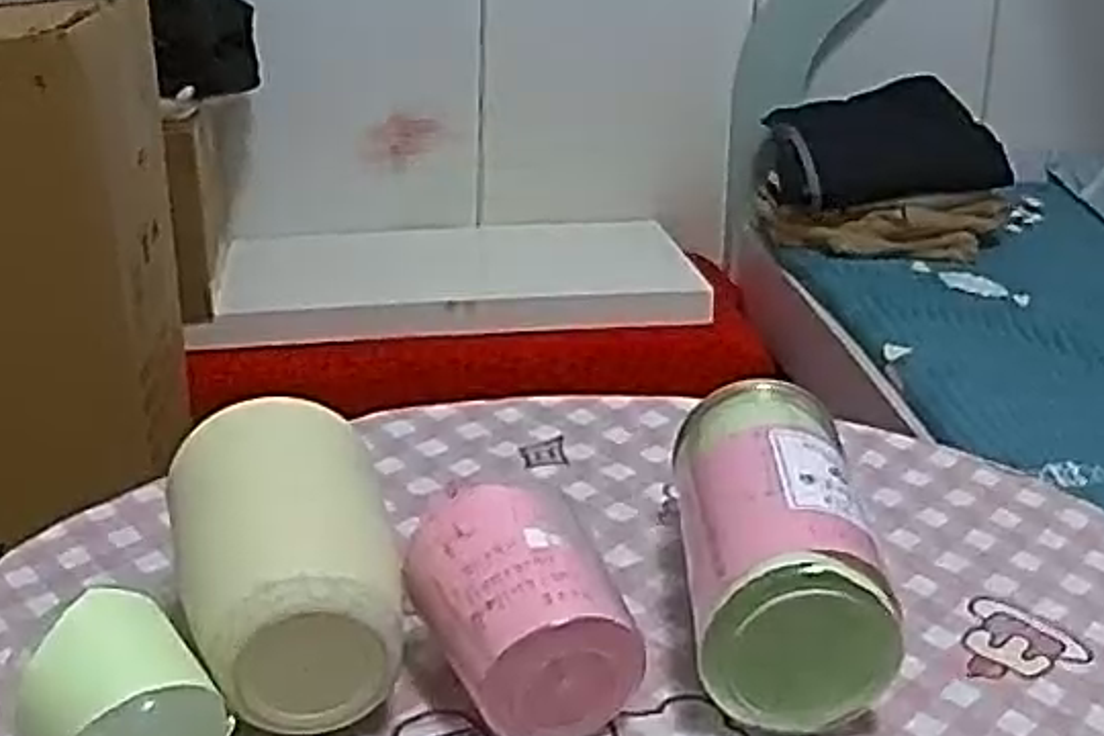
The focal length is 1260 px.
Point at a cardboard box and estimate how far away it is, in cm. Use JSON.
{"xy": [197, 121], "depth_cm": 144.9}
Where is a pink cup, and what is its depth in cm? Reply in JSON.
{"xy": [516, 591], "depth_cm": 38.5}
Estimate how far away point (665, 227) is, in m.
1.874
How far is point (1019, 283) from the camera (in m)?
1.501
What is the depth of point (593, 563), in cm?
40.6
